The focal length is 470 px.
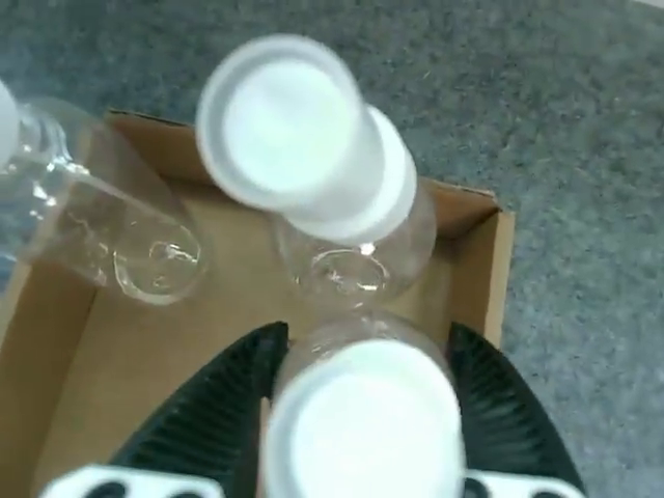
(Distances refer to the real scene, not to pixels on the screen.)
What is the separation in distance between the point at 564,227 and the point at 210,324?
0.500 feet

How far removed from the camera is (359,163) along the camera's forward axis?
0.184 feet

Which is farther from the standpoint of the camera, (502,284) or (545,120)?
(545,120)

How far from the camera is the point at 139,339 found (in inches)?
7.20

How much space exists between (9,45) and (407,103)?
18.6 centimetres

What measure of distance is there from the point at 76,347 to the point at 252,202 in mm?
164

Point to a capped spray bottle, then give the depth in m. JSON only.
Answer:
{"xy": [362, 425], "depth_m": 0.066}

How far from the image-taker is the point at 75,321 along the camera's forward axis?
176 mm

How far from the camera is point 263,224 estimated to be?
195 mm

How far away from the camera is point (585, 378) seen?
18.4 cm

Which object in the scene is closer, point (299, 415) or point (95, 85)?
point (299, 415)

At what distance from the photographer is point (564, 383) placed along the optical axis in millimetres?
183

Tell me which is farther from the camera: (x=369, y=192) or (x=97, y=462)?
(x=97, y=462)

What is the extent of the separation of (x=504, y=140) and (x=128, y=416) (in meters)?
0.191

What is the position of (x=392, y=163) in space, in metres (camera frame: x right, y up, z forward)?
(0.007, 0.013, 0.070)

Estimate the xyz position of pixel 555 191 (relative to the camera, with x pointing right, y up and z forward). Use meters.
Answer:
(0.091, 0.025, 0.203)

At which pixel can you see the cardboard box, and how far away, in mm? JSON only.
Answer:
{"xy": [488, 270], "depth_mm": 156}

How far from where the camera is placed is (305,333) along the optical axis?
7.28 inches

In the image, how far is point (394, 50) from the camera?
21.9 centimetres
